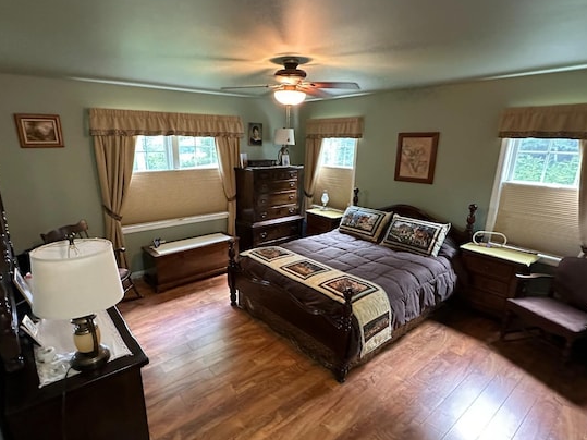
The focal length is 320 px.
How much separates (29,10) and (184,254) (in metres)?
2.82

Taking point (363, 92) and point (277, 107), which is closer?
point (363, 92)

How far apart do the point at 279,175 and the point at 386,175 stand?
150 centimetres

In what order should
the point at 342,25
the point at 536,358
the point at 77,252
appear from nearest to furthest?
1. the point at 77,252
2. the point at 342,25
3. the point at 536,358

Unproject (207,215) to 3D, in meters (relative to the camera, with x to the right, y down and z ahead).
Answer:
(-1.29, -0.07, 4.62)

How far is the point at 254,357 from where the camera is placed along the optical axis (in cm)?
269

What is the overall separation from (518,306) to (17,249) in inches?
196

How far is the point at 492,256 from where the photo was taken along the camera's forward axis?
3.28 meters

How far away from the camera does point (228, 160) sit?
182 inches

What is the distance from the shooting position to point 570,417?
7.43 feet

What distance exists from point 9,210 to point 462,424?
14.5 ft

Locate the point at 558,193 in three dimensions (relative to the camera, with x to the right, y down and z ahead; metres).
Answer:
(2.47, -0.24, 3.18)

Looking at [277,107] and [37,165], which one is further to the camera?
[277,107]

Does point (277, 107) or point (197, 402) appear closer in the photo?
point (197, 402)

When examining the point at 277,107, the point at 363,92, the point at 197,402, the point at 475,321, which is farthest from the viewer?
the point at 277,107

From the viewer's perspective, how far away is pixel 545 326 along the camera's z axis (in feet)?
9.01

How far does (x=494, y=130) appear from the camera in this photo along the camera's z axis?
3464 millimetres

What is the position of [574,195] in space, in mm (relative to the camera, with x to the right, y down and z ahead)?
(2539, -216, 3086)

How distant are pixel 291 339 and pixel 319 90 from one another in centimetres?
234

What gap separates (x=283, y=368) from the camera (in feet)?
8.48

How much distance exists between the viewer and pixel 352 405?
2.26 m

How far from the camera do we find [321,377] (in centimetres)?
251

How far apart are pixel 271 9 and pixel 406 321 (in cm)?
257
